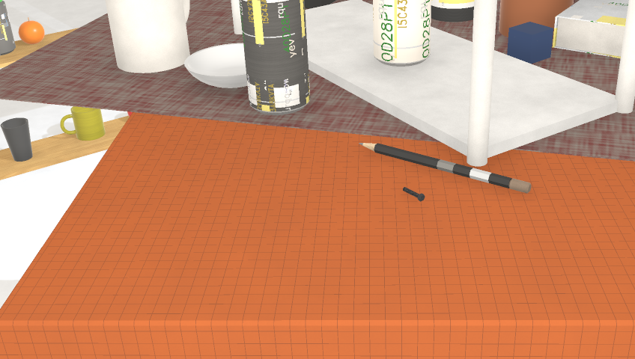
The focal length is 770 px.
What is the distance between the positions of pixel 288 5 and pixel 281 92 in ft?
0.237

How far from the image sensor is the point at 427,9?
69.6 centimetres

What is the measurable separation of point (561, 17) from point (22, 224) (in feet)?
4.565

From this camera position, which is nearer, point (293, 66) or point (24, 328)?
point (24, 328)

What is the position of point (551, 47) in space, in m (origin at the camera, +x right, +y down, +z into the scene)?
(0.223, -0.126, 0.737)

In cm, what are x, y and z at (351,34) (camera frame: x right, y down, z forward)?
(3.6, -15.2, 80.5)

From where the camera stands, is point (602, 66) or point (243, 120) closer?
point (243, 120)

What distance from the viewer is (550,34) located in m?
0.729

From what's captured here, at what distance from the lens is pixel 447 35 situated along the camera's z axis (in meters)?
0.785

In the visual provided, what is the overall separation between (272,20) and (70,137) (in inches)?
65.76

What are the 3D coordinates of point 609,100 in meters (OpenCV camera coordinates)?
(0.235, -0.064, 0.621)

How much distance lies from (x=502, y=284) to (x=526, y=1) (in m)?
0.425

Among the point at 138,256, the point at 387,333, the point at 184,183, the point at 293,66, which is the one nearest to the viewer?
the point at 387,333

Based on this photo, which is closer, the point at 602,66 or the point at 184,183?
the point at 184,183

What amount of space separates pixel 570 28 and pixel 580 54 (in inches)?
1.06

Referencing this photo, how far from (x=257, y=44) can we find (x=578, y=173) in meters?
0.267

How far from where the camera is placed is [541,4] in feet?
2.513

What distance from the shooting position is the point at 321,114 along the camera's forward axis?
651mm

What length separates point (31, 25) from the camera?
194.9cm

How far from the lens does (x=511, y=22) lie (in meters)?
0.789

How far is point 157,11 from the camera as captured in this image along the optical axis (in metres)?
0.736

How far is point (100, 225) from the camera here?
0.511m

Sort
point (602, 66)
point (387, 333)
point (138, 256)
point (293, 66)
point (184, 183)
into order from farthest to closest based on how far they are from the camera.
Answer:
point (602, 66) > point (293, 66) > point (184, 183) > point (138, 256) > point (387, 333)
